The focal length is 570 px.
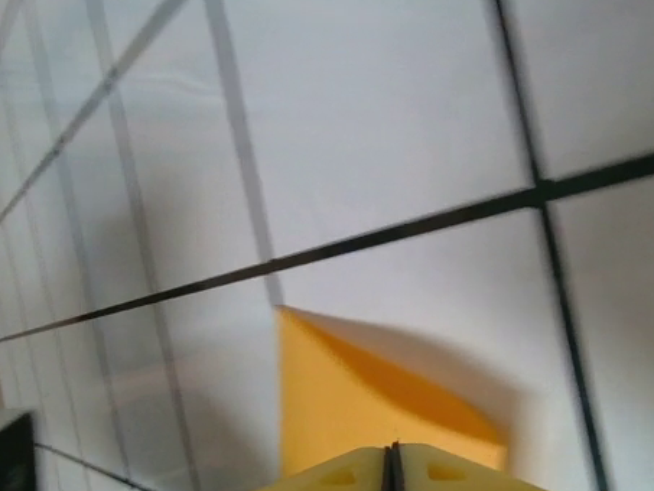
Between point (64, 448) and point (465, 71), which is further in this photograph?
point (64, 448)

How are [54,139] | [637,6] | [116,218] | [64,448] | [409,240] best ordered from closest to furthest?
[637,6] < [409,240] < [116,218] < [54,139] < [64,448]

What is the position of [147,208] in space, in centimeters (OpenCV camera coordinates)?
(-7.6, -1.6, 25.4)

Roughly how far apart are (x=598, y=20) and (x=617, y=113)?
1.6 centimetres

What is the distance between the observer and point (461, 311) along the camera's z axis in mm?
123

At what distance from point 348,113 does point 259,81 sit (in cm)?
4.2

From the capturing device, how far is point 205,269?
0.717 feet

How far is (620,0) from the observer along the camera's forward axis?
8.8 cm

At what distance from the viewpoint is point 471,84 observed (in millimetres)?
113

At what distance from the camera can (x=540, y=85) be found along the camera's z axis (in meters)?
0.101

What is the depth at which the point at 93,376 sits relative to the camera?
361 millimetres

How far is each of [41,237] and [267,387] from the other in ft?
0.937

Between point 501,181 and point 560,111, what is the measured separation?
0.018 m

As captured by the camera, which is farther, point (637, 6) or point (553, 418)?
point (553, 418)

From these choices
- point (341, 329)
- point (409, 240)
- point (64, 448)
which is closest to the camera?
point (409, 240)

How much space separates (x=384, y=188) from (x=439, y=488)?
0.079 meters

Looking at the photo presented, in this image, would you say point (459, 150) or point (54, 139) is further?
point (54, 139)

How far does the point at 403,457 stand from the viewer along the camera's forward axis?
0.268 feet

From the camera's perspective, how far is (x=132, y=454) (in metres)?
0.325

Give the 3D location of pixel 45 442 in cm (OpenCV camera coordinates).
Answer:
(-24.4, 17.2, 51.1)

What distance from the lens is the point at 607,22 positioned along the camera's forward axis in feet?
0.296

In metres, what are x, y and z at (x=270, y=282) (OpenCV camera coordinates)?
(-0.017, 0.012, 0.183)

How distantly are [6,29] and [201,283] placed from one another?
284 mm
